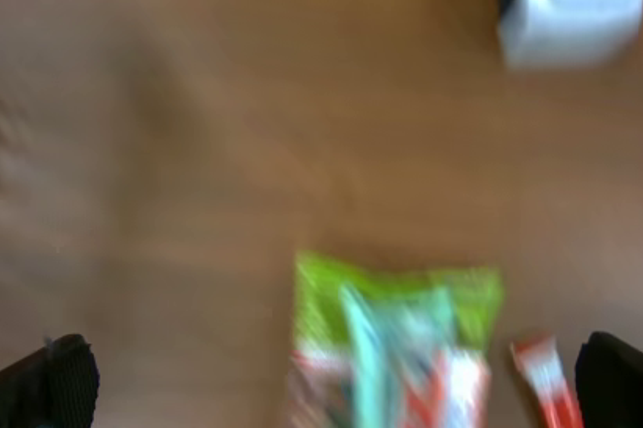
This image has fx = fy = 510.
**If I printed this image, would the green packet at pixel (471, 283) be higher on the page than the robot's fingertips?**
Yes.

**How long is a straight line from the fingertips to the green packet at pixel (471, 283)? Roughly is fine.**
I'd put it at 12 in.

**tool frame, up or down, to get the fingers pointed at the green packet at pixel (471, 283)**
The gripper should go down.

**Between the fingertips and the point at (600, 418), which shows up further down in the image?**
In the image, the point at (600, 418) appears further down.

